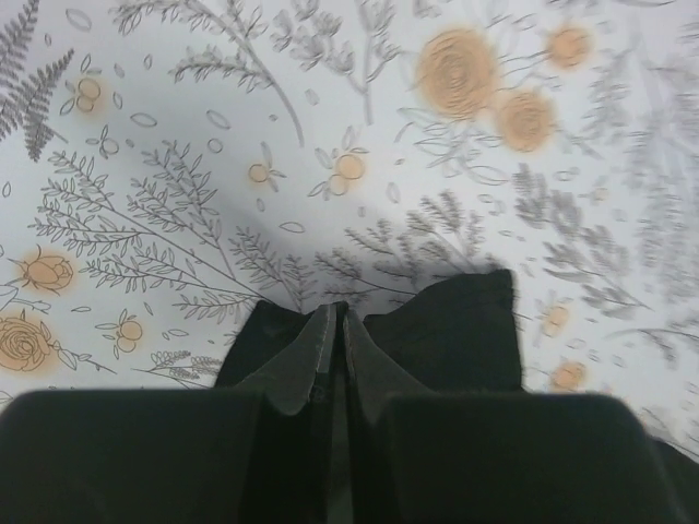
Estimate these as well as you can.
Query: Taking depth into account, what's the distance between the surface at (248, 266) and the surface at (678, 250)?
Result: approx 23.0 cm
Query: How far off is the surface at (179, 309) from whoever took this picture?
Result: About 20.6 cm.
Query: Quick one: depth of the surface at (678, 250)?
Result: I'd estimate 23.1 cm.
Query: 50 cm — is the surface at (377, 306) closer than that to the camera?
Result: Yes
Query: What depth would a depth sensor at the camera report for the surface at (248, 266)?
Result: The surface at (248, 266) sits about 20.5 cm away.
